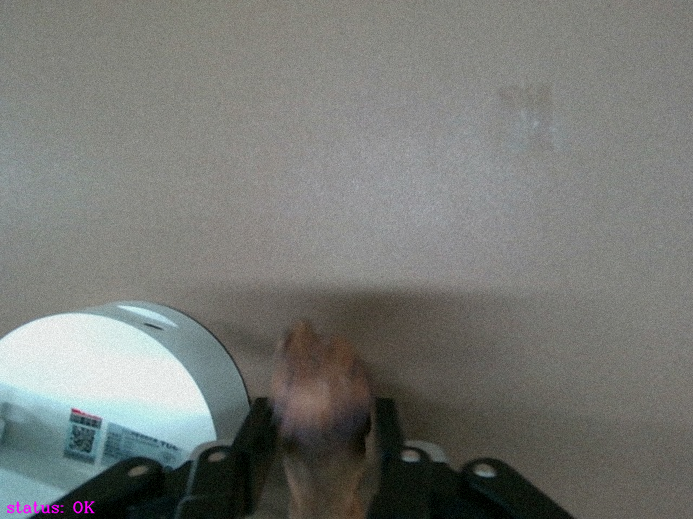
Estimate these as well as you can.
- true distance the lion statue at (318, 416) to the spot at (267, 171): 0.110 m.
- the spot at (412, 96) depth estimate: 0.183 m.
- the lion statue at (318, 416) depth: 0.140 m.
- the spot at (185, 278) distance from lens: 0.197 m.
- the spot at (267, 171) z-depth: 0.191 m.
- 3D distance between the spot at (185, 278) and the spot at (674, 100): 0.226 m.
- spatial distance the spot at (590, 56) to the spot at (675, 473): 0.182 m.
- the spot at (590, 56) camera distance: 0.175 m.
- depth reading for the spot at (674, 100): 0.173 m.
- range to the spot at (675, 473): 0.180 m.
